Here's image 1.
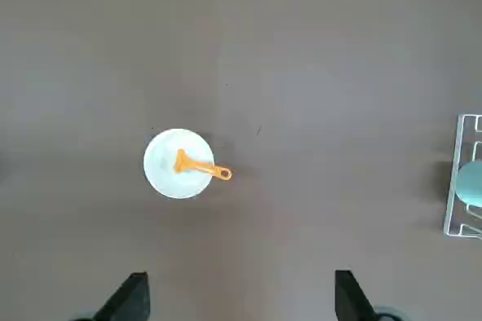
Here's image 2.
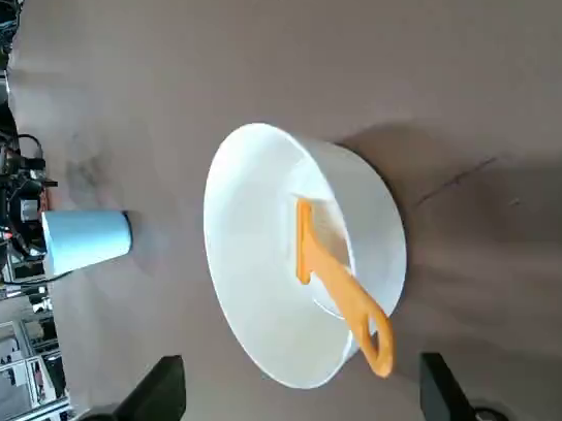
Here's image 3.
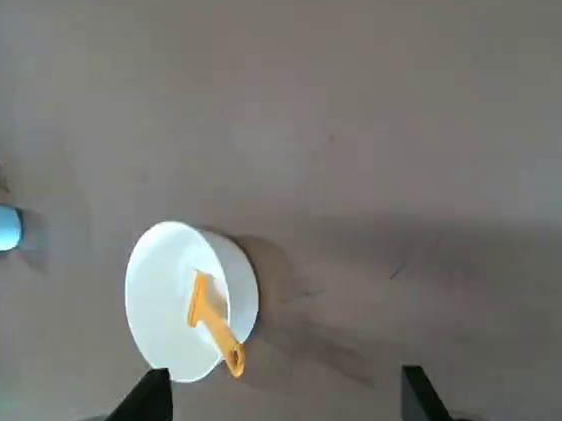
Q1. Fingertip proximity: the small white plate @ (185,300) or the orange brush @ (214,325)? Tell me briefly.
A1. The answer is the orange brush.

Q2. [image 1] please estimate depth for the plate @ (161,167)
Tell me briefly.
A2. The camera is 56.2 cm from the plate @ (161,167).

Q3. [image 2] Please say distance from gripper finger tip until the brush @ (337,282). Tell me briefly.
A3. 3.6 cm away.

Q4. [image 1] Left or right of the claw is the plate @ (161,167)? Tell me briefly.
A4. I'm going with left.

